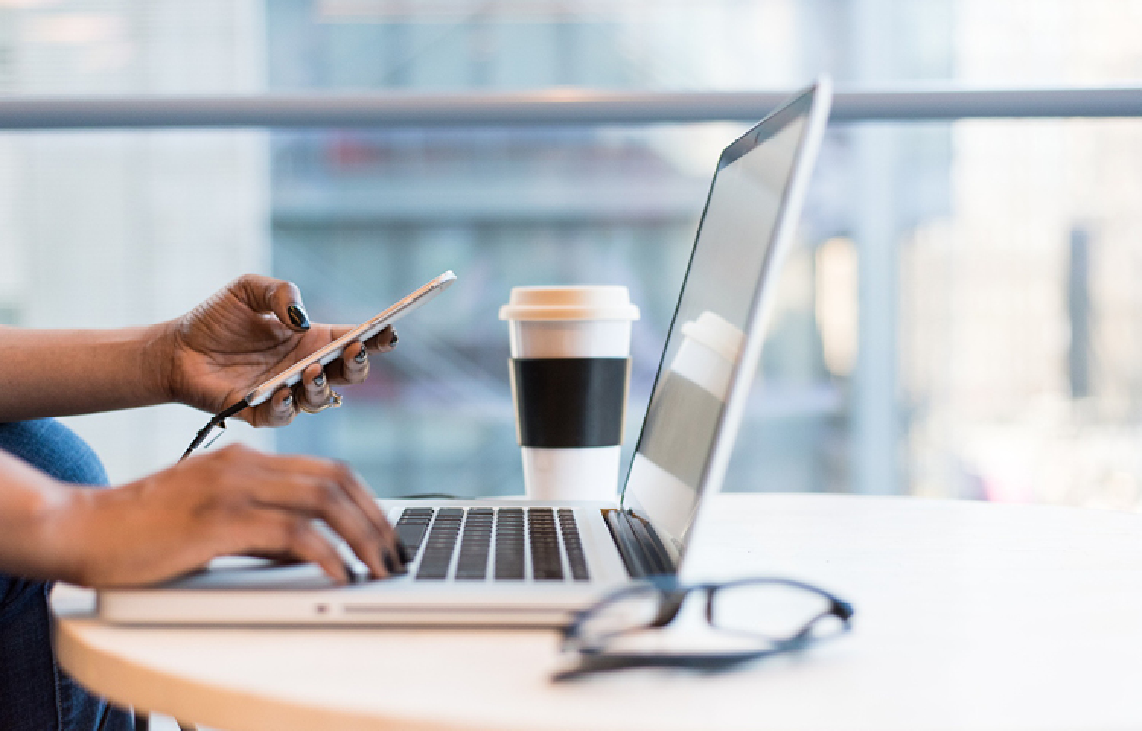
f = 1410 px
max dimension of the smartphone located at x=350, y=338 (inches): 5.2
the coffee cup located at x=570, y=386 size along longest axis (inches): 5.3
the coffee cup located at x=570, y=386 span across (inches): 2.9
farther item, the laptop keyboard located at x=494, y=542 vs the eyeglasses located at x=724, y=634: laptop keyboard
